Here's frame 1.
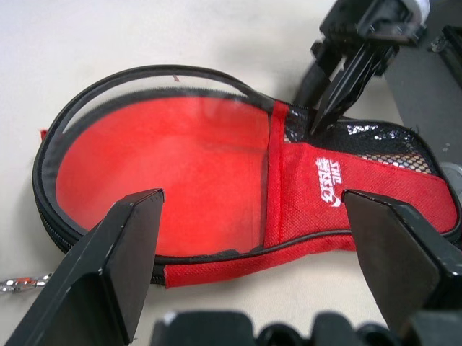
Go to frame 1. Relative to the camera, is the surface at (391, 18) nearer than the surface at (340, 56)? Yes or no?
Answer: yes
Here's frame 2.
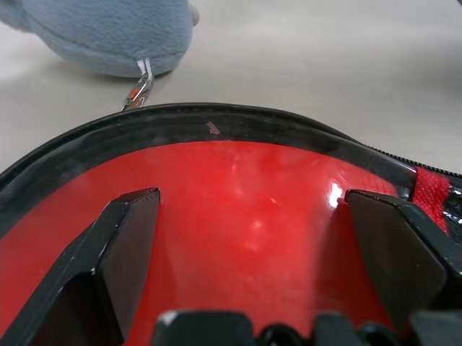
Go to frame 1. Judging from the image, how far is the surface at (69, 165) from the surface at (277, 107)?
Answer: Just about 6 inches.
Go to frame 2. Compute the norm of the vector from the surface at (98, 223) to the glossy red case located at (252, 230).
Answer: ~2 inches
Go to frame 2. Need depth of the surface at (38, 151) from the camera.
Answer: Somewhere near 5 inches.
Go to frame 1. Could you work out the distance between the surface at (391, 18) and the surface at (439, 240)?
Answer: Around 7 inches.
